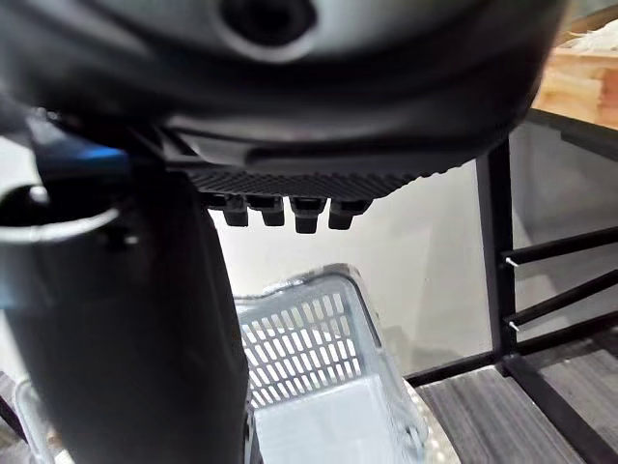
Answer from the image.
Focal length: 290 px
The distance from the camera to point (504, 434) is 645 mm.
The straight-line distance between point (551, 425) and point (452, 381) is 220 mm.
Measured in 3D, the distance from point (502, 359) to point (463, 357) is 98 mm.
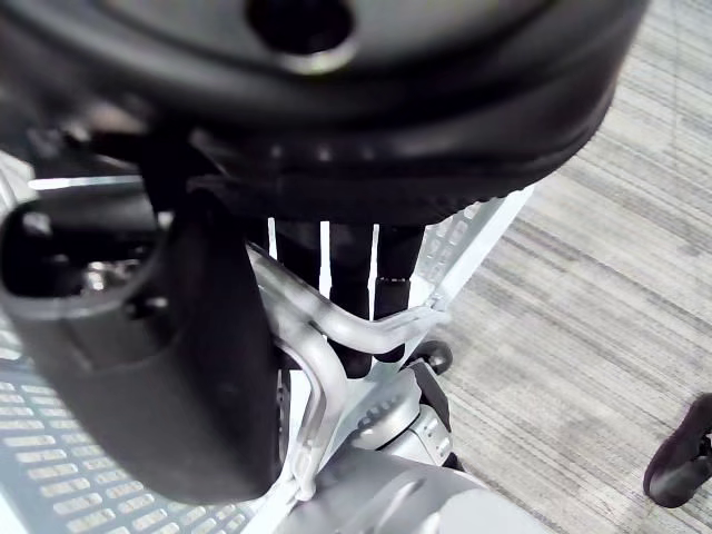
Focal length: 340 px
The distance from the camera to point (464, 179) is 60 mm.
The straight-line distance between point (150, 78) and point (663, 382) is 776 mm.
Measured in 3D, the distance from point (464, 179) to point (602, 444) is 713 mm.
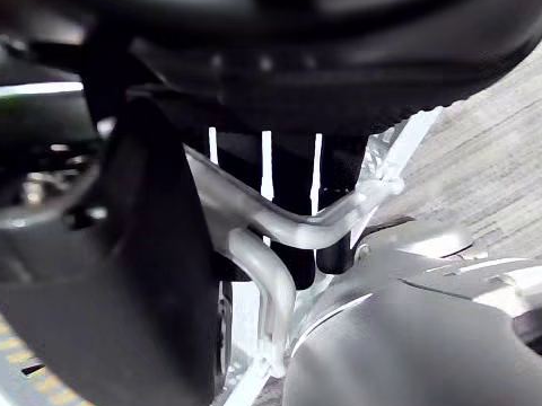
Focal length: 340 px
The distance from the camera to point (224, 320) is 83 mm.
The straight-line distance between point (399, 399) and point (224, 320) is 55 mm.
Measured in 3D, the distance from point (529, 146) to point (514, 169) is 50 mm.
